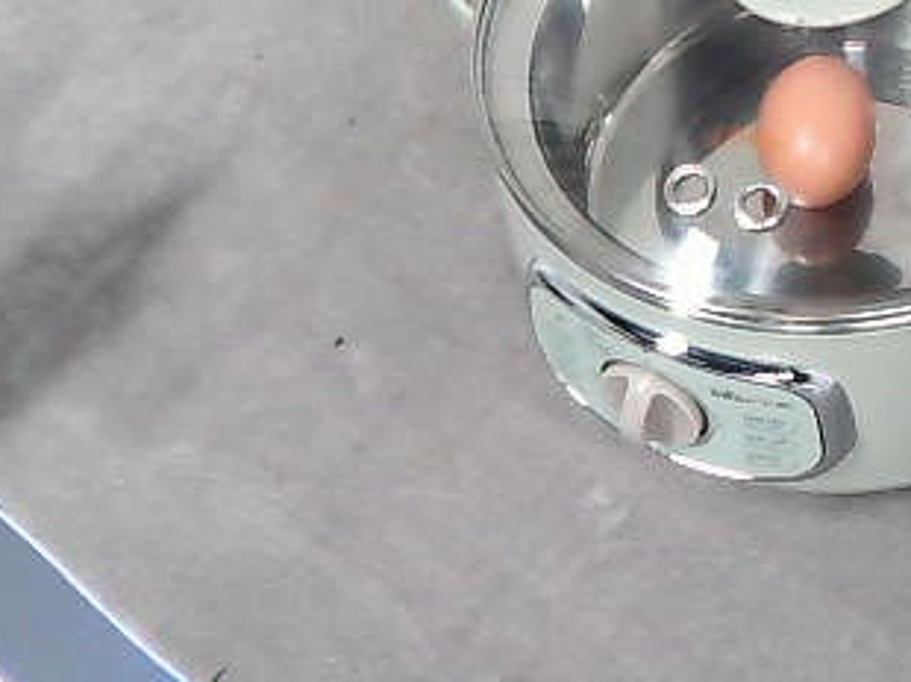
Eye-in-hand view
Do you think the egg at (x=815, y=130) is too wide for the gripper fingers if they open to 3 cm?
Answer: yes
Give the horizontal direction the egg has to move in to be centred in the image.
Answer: left
